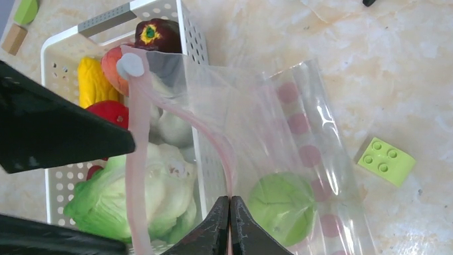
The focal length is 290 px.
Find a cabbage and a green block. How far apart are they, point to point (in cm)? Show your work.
Cabbage: pixel (96, 208), depth: about 28.4 cm
Green block: pixel (384, 159), depth: about 28.5 cm
Offset in the image plane: about 29.0 cm
Depth offset = 28.5 - 28.4 = 0.1 cm
Total distance = sqrt(offset in the image plane^2 + depth offset^2) = sqrt(29.0^2 + 0.1^2) = 29.0 cm
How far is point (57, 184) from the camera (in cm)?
35.6
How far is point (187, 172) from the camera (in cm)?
26.7
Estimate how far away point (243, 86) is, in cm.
34.8
